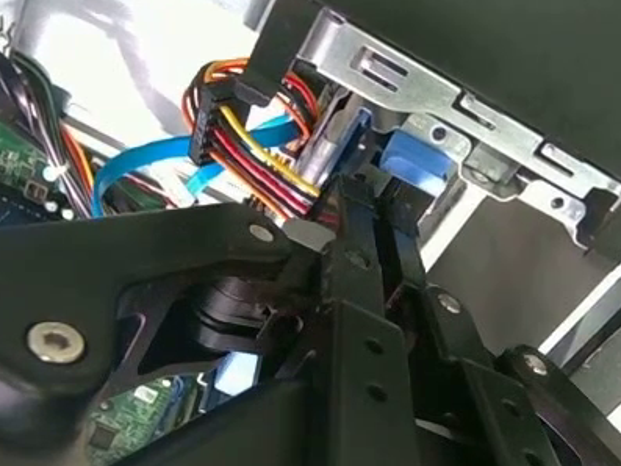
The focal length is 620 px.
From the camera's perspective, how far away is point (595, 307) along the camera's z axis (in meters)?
0.158

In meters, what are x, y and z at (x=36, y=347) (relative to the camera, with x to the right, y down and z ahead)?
(-0.031, 0.013, 0.070)

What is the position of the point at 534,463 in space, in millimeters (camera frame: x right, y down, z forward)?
(32, 33, 87)

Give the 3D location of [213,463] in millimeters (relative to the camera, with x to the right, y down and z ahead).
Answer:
(-11, 27, 71)

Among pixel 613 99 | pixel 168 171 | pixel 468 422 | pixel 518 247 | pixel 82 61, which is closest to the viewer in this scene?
pixel 468 422

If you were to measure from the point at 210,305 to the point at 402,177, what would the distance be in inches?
2.54

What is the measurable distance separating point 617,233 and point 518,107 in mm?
45

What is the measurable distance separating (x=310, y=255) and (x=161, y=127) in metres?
0.222

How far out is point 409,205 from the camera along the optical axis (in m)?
0.162

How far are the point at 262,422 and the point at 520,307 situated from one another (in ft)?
0.487

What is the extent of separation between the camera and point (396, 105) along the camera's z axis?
137 mm

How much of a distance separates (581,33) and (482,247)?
0.171 m

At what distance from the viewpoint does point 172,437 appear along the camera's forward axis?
0.241 ft

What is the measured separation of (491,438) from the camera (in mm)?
87

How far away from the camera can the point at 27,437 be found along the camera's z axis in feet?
0.227

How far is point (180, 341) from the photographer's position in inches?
4.23

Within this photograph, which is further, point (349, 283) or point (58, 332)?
point (349, 283)

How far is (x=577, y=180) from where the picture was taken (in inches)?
5.55

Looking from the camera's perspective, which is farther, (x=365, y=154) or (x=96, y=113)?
(x=96, y=113)

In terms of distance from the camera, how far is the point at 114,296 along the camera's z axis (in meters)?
0.083

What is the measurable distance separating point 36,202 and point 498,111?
26.5 cm

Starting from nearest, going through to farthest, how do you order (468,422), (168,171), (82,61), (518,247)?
(468,422)
(518,247)
(168,171)
(82,61)
